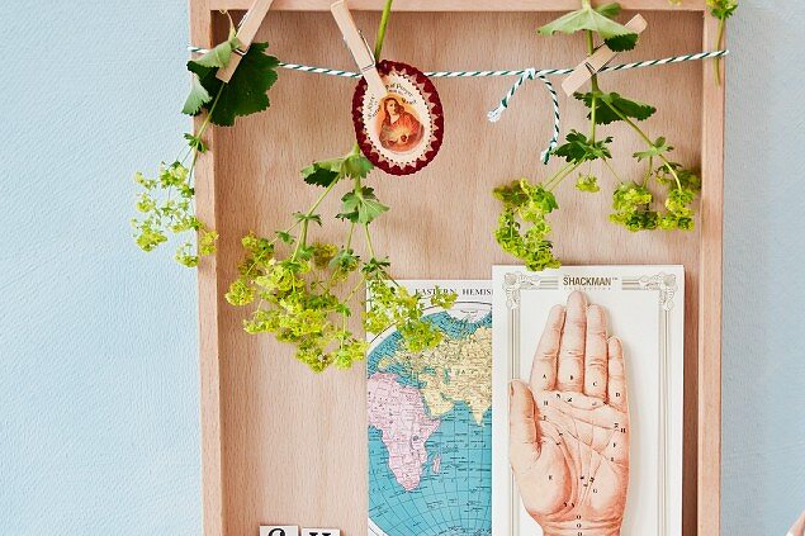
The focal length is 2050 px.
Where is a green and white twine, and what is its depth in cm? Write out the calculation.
Position in the image: (515, 84)
Opposite edges: (189, 51), (724, 55)
Size in pixels = √((724 − 189)² + (55 − 51)²) = 535 px
Real size ≈ 28.7 cm
Distance from the camera = focal length × real size ÷ size in pixels = 2050 × 28.7 ÷ 535 = 110.0 cm
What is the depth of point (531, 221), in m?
1.084
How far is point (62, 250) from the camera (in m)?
1.141
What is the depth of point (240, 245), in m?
1.130
